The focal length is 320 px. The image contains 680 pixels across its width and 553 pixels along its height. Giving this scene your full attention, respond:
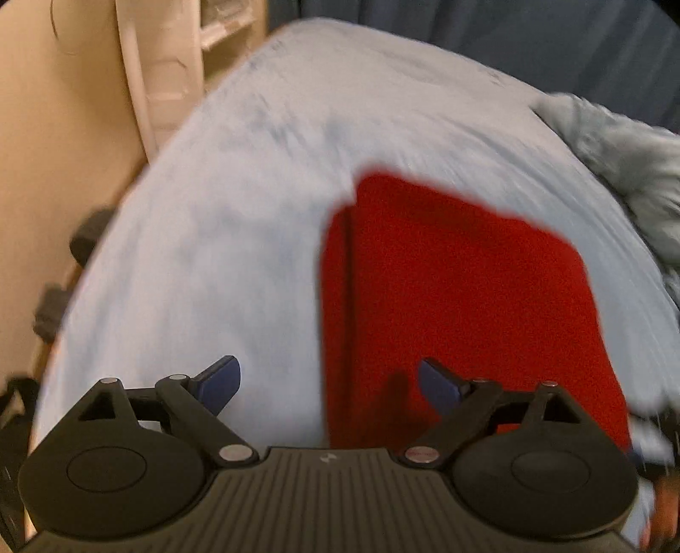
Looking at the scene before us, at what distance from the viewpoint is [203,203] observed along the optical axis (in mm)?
312

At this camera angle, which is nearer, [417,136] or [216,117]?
[216,117]

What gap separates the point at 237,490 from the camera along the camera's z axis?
0.049 m

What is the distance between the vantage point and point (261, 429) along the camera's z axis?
20.9 centimetres

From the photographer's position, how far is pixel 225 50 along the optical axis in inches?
31.64

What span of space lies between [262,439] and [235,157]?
315 millimetres

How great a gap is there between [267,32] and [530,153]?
104.7 centimetres

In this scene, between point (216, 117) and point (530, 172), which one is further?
point (530, 172)

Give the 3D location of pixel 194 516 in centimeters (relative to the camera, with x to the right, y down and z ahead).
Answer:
(-2.4, 4.0, 4.0)

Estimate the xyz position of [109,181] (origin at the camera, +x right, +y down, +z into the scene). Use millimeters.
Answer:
(-653, -310, 734)

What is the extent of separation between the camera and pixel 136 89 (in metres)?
0.526

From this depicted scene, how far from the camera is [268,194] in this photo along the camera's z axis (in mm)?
330

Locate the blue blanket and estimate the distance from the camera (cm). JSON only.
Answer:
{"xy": [221, 255], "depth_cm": 28.1}

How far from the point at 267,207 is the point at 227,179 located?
0.223ft

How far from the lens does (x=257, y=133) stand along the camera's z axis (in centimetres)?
39.1

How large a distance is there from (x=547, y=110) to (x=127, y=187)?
4.447ft

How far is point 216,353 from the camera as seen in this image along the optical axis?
0.767 feet

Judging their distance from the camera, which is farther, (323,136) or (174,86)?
(174,86)

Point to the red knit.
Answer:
(459, 297)
